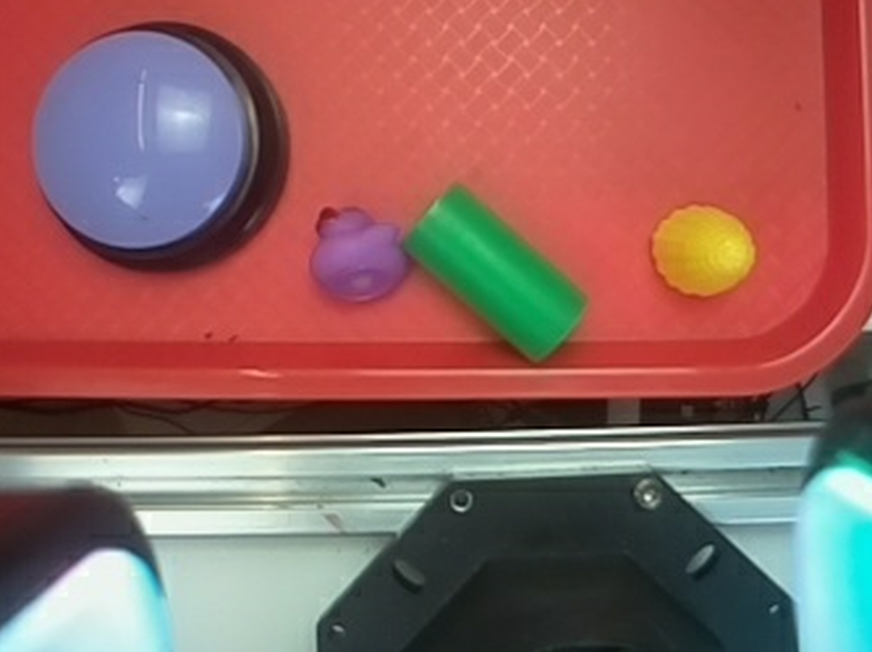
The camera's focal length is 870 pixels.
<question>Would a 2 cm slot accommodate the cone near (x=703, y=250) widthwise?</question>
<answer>no</answer>
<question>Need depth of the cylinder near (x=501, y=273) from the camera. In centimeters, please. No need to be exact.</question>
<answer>28 cm</answer>
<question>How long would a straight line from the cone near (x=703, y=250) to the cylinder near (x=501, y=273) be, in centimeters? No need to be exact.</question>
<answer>7 cm</answer>
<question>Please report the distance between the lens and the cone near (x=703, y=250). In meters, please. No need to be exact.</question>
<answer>0.29 m</answer>
